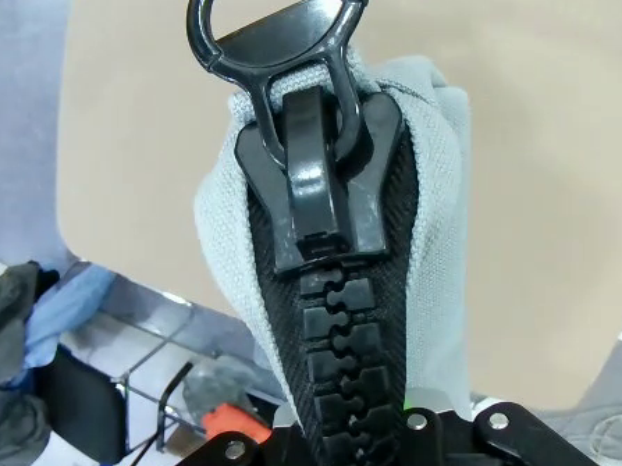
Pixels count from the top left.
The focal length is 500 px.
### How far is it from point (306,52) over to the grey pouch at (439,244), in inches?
2.0 in

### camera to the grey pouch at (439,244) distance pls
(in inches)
4.4 in

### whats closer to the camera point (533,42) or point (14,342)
point (533,42)

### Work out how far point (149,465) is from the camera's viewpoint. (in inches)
79.7 in

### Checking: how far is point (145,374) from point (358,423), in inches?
79.8 in

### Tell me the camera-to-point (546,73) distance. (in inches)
13.8 in

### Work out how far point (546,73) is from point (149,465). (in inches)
87.9 in

